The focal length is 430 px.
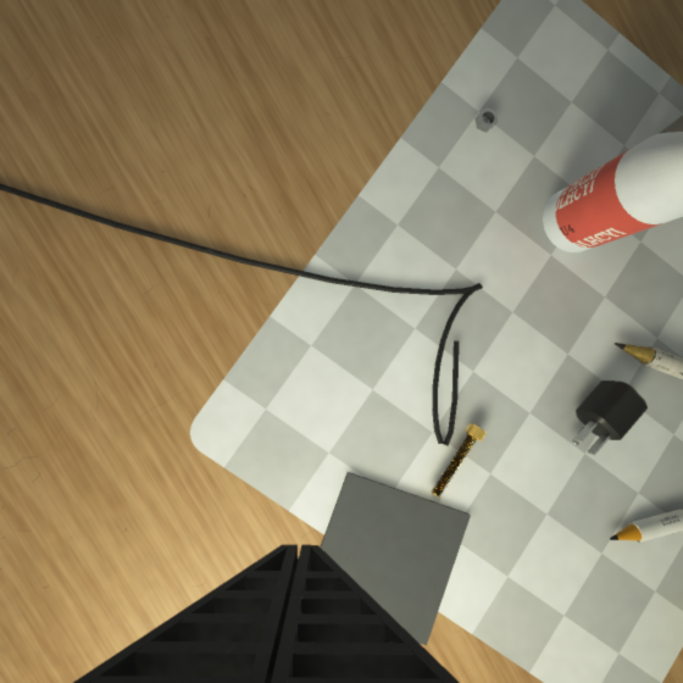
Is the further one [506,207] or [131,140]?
[506,207]

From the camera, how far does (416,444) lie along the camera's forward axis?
297mm

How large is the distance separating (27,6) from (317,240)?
0.765 feet

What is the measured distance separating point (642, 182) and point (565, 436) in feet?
0.565

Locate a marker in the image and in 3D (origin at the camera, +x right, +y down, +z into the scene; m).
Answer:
(651, 527), at (0.217, 0.130, 0.304)

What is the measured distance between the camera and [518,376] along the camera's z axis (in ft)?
1.010

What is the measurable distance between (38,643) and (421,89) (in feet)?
1.431

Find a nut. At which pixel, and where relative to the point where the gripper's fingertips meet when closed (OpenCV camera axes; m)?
[489,116], offset (0.114, -0.213, 0.208)

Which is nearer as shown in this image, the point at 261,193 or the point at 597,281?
the point at 261,193

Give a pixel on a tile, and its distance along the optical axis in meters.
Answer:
[395,549], 0.291 meters

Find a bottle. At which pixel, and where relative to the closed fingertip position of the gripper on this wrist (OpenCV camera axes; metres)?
[620,196], offset (0.165, -0.134, 0.144)

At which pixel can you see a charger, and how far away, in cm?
[609, 412], 28.6 cm

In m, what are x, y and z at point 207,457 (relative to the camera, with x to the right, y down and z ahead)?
(-0.086, 0.075, 0.281)

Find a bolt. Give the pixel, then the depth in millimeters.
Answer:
(459, 457), 292 millimeters

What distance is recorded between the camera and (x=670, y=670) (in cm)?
31.6

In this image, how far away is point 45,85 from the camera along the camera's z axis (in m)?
0.275

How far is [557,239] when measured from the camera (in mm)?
307

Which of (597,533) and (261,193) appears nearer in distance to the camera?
(261,193)

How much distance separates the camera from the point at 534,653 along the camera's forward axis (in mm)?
304

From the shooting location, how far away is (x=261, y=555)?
28.3 centimetres

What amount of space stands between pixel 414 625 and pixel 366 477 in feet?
0.339

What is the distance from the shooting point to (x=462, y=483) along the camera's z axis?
30.1cm

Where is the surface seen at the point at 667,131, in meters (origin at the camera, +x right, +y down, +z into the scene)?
(0.234, -0.151, 0.311)
